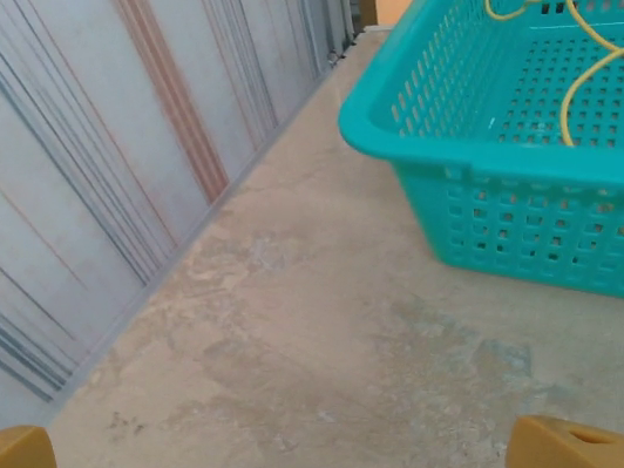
* **sideways and up-down TCP shift to the teal basket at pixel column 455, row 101 (centimetres; use signs: + is left and down):** -11, -4
* **the teal basket ahead of fingertips along the approach axis (centimetres):** 23
